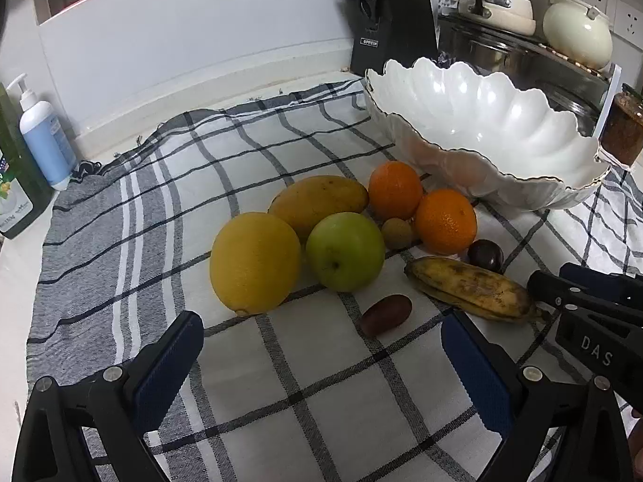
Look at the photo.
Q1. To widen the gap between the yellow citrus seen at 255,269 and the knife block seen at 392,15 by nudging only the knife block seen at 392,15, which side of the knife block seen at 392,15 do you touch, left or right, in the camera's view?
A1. Left.

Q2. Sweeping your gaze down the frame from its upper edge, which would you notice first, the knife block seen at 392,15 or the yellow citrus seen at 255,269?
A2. The knife block.

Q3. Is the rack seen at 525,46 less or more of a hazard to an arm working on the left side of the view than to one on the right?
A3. Less.

